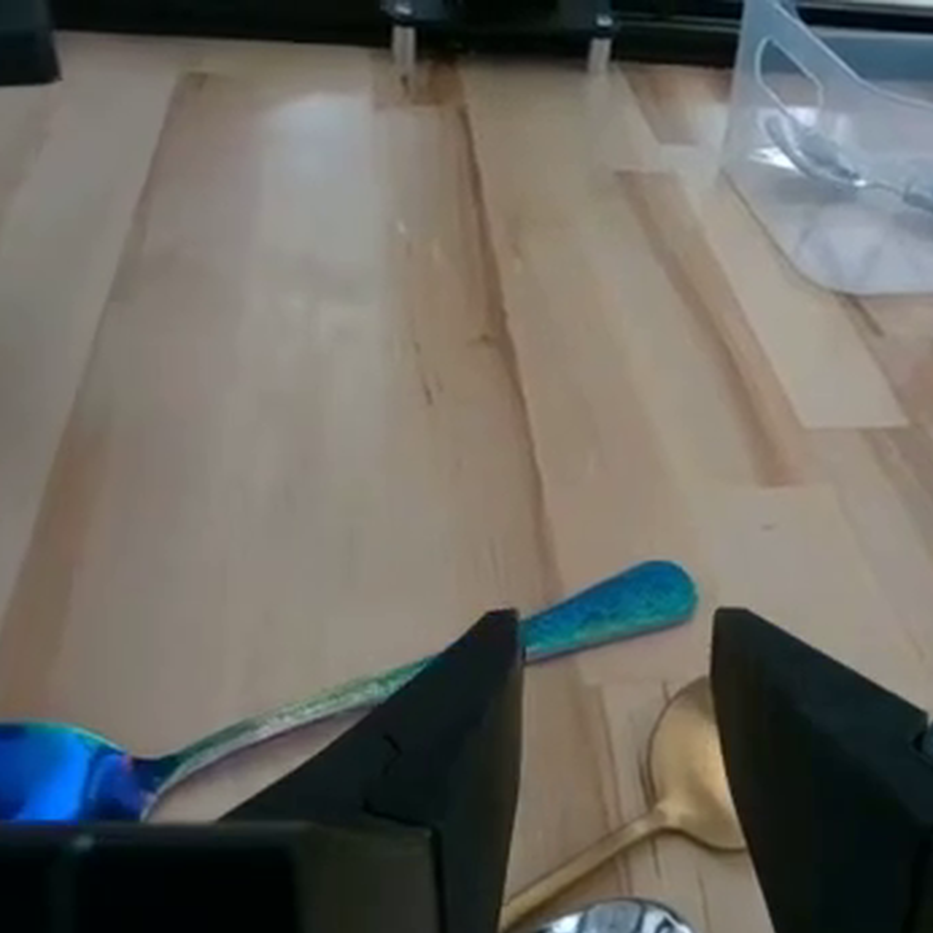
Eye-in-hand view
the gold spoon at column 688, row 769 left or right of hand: right
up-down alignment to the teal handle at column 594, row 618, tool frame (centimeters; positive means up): -6
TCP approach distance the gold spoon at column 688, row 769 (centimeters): 7
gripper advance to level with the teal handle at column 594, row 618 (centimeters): 11
